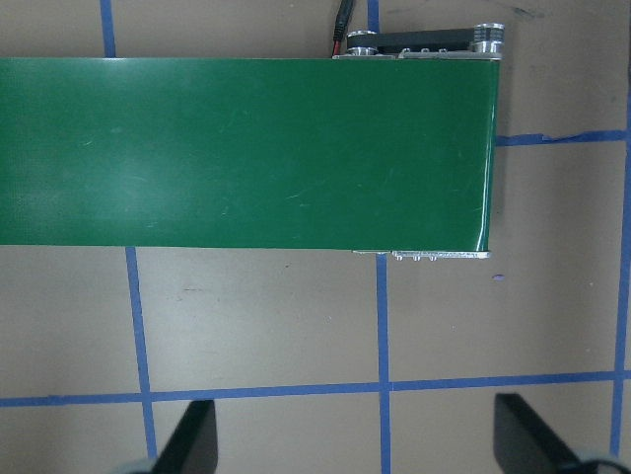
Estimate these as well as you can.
the spot at 280,32 camera range:
0.407 m
nearer item, the spot at 106,78 vs the spot at 310,37:
the spot at 106,78
farther from viewpoint the spot at 575,281 vs the spot at 160,207:
the spot at 575,281
